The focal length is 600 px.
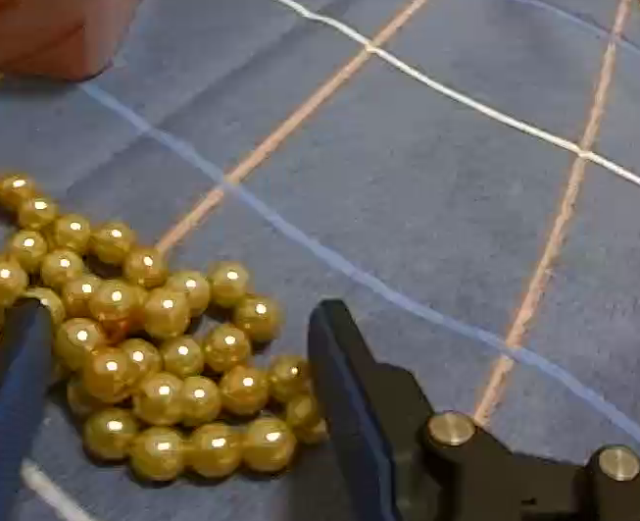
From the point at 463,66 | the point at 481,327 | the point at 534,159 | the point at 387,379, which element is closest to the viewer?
the point at 387,379

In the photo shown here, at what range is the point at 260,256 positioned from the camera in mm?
154

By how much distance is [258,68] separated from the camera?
0.199 metres

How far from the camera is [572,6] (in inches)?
10.08

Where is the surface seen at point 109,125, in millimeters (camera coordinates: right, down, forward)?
(-63, -40, 169)

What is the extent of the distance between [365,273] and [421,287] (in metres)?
0.016

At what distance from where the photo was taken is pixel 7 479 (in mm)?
77

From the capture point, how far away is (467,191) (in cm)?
18.1

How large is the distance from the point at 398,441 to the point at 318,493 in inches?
1.62

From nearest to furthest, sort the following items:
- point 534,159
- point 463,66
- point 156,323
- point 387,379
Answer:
point 387,379 < point 156,323 < point 534,159 < point 463,66

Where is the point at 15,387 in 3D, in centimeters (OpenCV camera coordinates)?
(-4.8, 2.2, 8.7)

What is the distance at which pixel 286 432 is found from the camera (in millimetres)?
117

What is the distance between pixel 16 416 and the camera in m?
0.085

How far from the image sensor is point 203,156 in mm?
170

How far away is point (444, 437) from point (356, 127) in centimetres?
12.6

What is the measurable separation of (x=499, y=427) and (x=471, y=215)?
0.066 meters

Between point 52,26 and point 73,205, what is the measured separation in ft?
0.195

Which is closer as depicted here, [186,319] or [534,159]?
[186,319]

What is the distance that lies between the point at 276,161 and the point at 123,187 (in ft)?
0.149

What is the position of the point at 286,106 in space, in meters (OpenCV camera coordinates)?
(-0.010, -0.049, 0.190)

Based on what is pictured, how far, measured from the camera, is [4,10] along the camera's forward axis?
0.154 m

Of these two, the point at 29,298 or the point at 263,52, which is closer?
the point at 29,298
